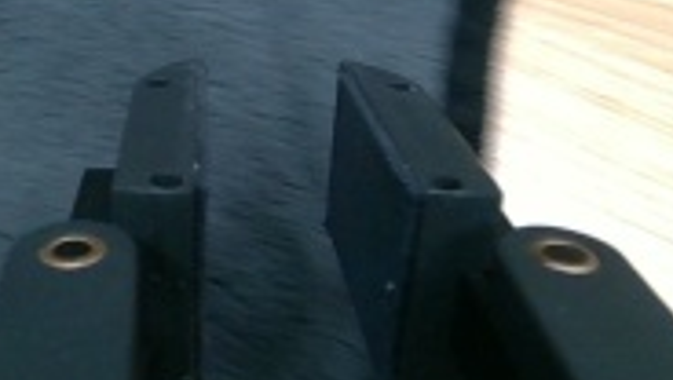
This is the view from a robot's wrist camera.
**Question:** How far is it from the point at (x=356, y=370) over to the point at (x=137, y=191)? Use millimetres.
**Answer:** 53

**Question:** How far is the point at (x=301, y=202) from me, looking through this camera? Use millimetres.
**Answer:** 127

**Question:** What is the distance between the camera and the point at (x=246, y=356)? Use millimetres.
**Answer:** 114

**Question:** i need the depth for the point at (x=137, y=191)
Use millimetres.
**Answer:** 73

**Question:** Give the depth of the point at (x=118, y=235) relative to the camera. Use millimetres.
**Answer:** 72

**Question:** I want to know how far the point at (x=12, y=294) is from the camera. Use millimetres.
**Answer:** 62

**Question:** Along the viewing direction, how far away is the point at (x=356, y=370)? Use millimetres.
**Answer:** 115

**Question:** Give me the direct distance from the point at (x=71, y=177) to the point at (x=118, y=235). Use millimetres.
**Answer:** 56

